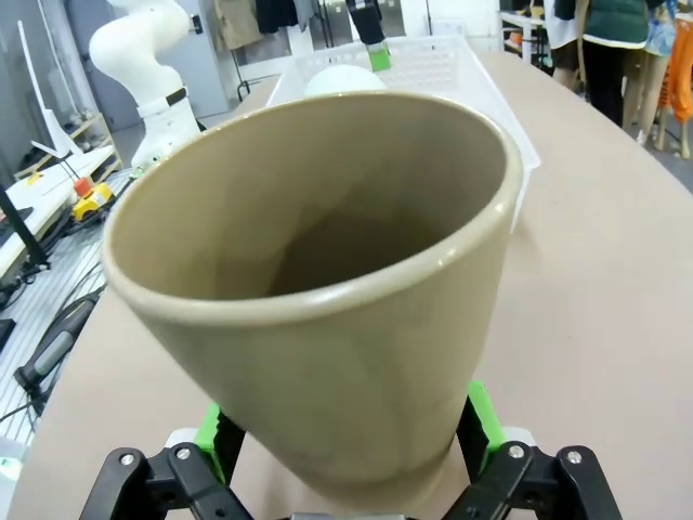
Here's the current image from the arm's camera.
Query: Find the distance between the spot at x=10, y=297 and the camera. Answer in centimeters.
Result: Roughly 60.6 centimeters.
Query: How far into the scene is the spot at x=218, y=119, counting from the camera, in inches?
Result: Roughly 137.6 inches.
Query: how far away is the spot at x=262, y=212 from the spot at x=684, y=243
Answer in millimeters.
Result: Roughly 340 millimeters.
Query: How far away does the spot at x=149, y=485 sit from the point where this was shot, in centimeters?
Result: Roughly 8.3 centimeters.
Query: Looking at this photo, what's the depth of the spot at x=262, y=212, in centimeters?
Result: Roughly 11.5 centimeters.
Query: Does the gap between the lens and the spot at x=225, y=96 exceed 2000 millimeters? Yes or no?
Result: Yes.
